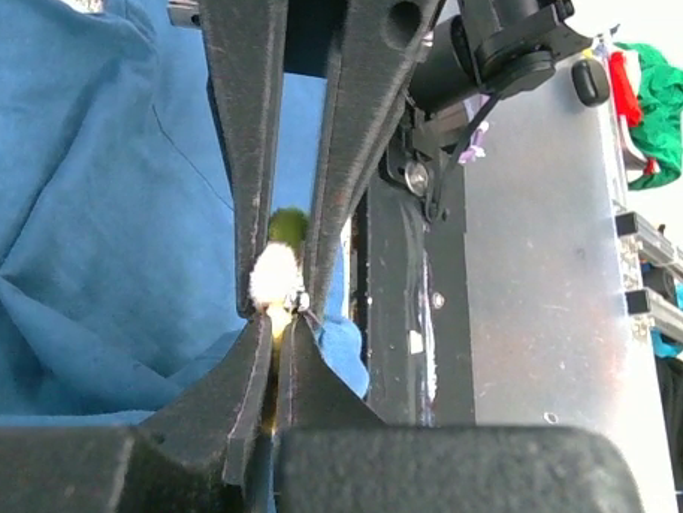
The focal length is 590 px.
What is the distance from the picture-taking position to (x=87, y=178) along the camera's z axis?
0.851 feet

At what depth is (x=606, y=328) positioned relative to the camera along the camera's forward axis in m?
0.71

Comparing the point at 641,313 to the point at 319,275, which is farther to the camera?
the point at 641,313

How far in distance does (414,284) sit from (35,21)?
0.985ft

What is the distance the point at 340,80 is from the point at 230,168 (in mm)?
33

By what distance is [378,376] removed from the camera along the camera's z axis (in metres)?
0.40

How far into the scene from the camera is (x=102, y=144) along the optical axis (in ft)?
0.87

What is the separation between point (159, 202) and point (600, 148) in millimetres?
733

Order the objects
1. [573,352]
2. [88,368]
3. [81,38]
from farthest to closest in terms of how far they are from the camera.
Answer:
1. [573,352]
2. [81,38]
3. [88,368]

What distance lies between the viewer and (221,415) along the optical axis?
0.272ft

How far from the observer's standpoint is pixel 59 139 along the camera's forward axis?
26.0 cm

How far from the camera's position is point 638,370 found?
0.77 meters

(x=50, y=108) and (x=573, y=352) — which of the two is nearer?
(x=50, y=108)

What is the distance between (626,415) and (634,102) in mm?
552

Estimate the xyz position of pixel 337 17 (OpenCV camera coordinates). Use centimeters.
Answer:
(-0.1, -6.4, 15.5)

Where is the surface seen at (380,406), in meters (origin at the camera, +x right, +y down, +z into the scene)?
(0.025, 0.099, 0.391)

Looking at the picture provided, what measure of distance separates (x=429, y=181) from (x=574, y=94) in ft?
1.48

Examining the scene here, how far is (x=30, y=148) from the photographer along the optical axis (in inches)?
9.84

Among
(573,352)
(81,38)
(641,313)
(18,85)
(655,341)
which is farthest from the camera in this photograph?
(655,341)

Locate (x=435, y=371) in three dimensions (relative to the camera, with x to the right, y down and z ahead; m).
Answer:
(0.070, 0.086, 0.442)

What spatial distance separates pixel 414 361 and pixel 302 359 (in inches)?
12.90

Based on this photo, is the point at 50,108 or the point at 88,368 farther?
the point at 50,108

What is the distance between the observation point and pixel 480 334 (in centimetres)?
50.1
